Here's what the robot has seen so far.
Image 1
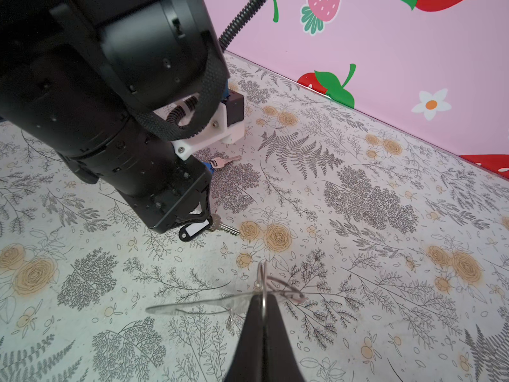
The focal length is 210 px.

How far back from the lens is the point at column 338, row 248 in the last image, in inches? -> 11.9 inches.
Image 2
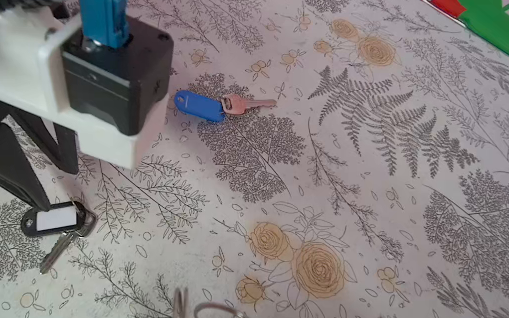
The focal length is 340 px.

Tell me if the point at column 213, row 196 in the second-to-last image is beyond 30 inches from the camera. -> No.
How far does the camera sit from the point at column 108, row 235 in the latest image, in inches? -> 9.2 inches.
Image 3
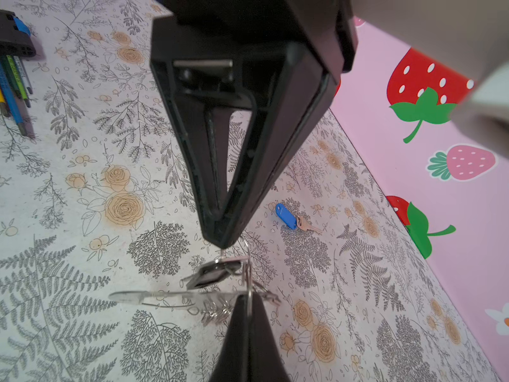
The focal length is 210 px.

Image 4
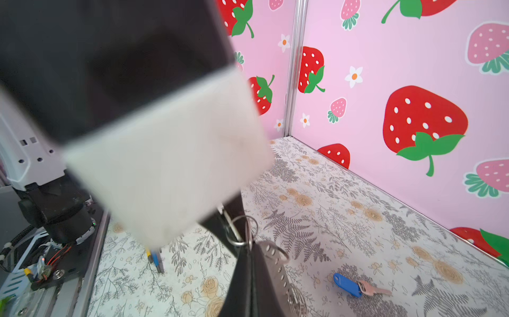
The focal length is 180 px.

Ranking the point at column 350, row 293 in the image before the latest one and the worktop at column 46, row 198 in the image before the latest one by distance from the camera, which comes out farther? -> The point at column 350, row 293 in the image before the latest one.
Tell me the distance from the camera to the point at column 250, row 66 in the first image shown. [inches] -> 20.2 inches.
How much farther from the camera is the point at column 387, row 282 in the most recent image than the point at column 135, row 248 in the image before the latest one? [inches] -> 3.5 inches.
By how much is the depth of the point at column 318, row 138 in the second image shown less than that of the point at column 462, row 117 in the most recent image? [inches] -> 2.7 inches.
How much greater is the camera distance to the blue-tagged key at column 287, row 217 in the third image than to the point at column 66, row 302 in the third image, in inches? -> 5.8 inches.
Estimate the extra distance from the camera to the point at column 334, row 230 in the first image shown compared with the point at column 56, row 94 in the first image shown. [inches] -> 8.1 inches.
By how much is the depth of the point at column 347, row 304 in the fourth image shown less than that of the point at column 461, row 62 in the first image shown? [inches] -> 2.3 inches.
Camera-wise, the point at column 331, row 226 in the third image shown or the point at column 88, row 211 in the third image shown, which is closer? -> The point at column 88, row 211 in the third image shown.
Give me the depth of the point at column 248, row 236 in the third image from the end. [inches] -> 10.4 inches.
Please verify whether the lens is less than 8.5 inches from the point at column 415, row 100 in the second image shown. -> No.
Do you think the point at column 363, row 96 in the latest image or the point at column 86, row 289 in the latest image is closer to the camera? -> The point at column 86, row 289 in the latest image.
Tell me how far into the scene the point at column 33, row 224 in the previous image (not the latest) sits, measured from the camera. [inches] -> 7.8 inches.
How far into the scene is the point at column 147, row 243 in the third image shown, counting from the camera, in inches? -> 9.3 inches.
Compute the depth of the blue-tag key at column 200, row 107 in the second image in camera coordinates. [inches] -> 11.7 inches.
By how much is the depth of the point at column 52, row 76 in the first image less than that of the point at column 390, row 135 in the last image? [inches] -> 16.4 inches.
